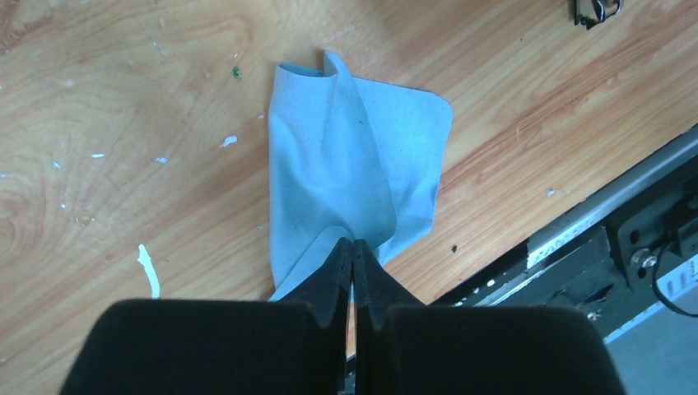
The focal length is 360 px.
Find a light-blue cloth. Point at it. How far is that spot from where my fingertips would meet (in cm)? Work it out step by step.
Where the fingertips would meet: pixel (353, 245), depth ≈ 14.9 cm
Light-blue cloth: pixel (360, 129), depth ≈ 14.4 cm
Forward = object depth − fingertip depth = 14.4 − 14.9 = -0.5 cm
Right of the fingertips ≈ 0.3 cm
Down from the fingertips ≈ -4.7 cm
Total distance = √(forward² + right² + down²) = √((-0.5)² + 0.3² + (-4.7)²) = 4.7 cm
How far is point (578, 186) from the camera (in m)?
0.193
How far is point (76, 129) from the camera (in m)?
0.123
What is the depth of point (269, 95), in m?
0.134
